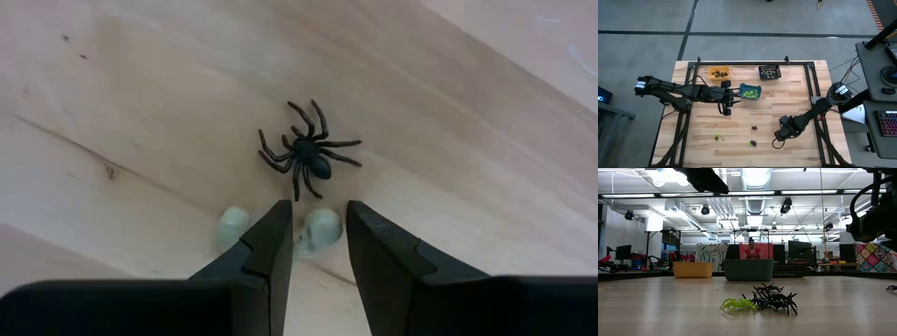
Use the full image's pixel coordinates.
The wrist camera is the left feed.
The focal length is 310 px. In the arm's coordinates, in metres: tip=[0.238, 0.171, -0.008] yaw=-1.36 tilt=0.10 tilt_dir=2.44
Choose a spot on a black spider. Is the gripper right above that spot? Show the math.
Black spider: at (309, 153)
Spot straight below the gripper: (326, 217)
Offset right in the image ~ -0.007 m
Offset up in the image ~ 0.025 m
Image right, in the arm's axes = (cos(yaw), sin(yaw)) = (cos(-1.36), sin(-1.36)) = (0.209, -0.978)
Image up, in the arm's axes = (-sin(yaw), cos(yaw)) = (0.978, 0.209)
Move = offset right * image right + offset up * image up = -0.007 * (0.209, -0.978) + 0.025 * (0.978, 0.209) = (0.023, 0.012) m
Target = tip + move = (0.238, 0.171) + (0.023, 0.012) = (0.261, 0.183) m
Distance to move = sqrt(0.023**2 + 0.012**2) = 0.026 m
Lined up (within 0.02 m)? 0.026 >= 0.02, so no
